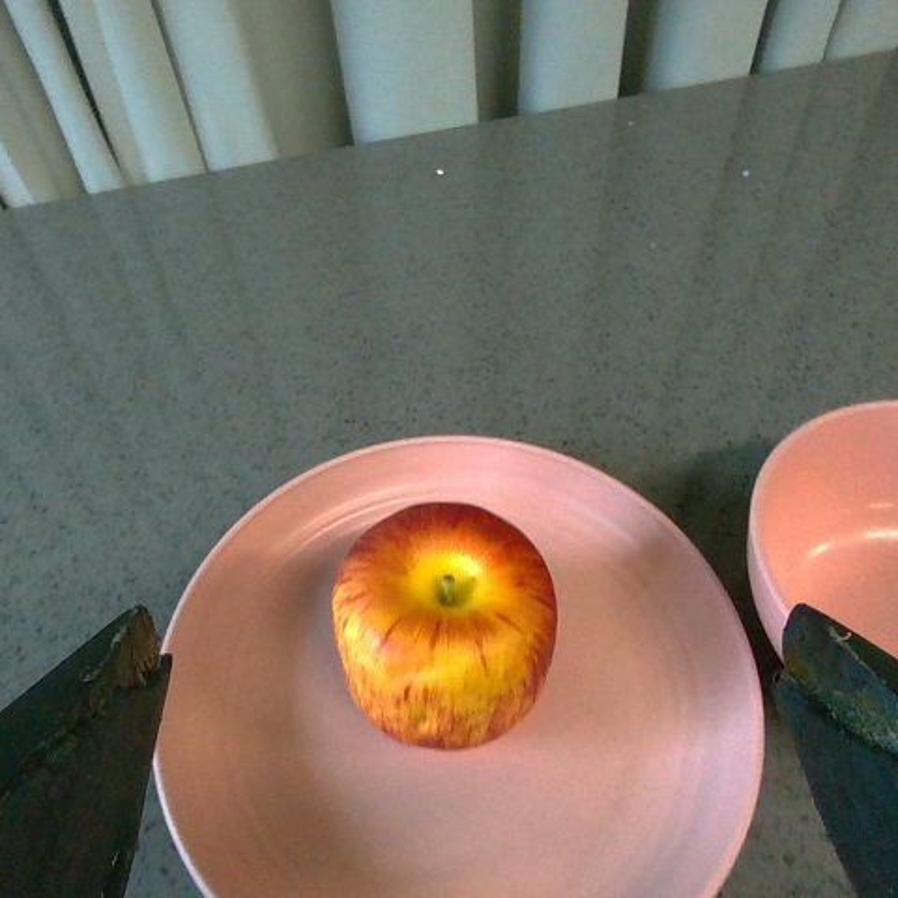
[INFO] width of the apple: 6.4cm
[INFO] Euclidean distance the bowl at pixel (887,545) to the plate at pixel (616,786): 14.4cm
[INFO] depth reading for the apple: 20.6cm
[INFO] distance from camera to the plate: 23.4cm
